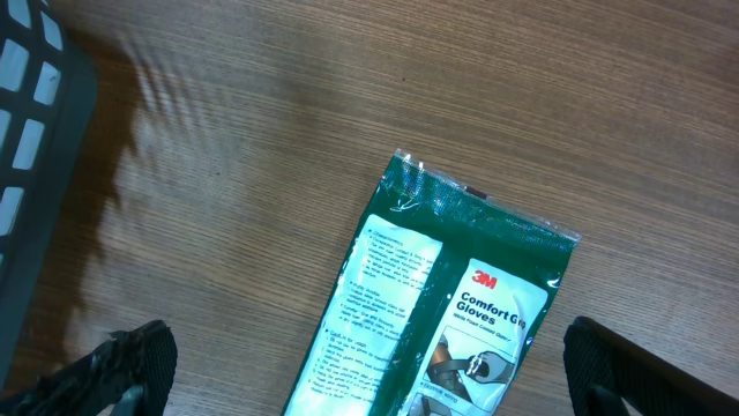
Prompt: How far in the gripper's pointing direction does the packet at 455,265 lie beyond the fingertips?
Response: The packet at 455,265: 5.1 in.

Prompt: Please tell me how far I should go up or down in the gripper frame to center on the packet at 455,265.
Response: Move 2.6 in down.

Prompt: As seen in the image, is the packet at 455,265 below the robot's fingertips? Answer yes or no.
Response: No.

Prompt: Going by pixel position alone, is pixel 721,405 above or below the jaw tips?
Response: In the photo, pixel 721,405 is below the jaw tips.

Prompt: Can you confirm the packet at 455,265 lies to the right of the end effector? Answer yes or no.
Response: yes

